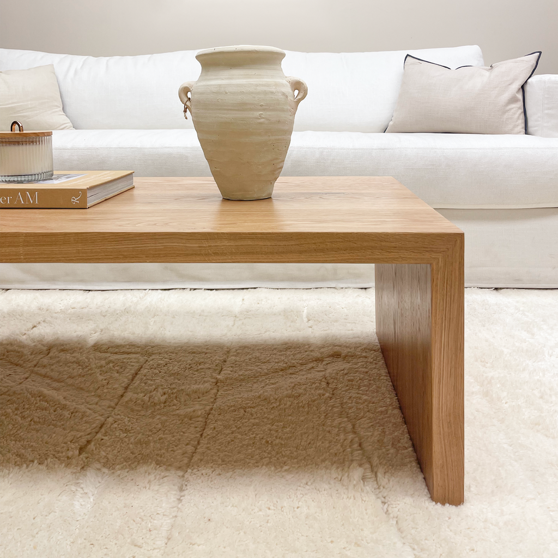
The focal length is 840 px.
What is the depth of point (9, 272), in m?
2.493
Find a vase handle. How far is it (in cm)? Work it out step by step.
Position in the image: (185, 96)
Opposite edges: (186, 82), (186, 119)
Span in the image = 119 - 82 = 37 px
Actual span ≈ 7.5 cm
Depth = focal length × actual span / span in the image = 840 × 7.5 / 37 = 170.3 cm
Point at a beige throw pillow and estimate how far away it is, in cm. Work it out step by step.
Position in the image: (462, 97)
Opposite edges: (395, 105), (523, 92)
Span in the image = √((523 - 395)² + (105 - 92)²) = 129 px
Actual span ≈ 43.6 cm
Depth = focal length × actual span / span in the image = 840 × 43.6 / 129 = 283.9 cm
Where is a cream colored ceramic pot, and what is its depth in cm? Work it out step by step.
Position in the image: (243, 117)
Opposite edges: (238, 47), (249, 199)
Span in the image = √((249 - 238)² + (199 - 47)²) = 152 px
Actual span ≈ 28.7 cm
Depth = focal length × actual span / span in the image = 840 × 28.7 / 152 = 158.6 cm
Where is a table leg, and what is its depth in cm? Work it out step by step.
Position in the image: (428, 363)
Opposite edges: (415, 264), (444, 503)
Span in the image = √((444 - 415)² + (503 - 264)²) = 241 px
Actual span ≈ 39.5 cm
Depth = focal length × actual span / span in the image = 840 × 39.5 / 241 = 137.7 cm
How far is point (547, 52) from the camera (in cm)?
383.9
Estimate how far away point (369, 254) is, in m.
1.331
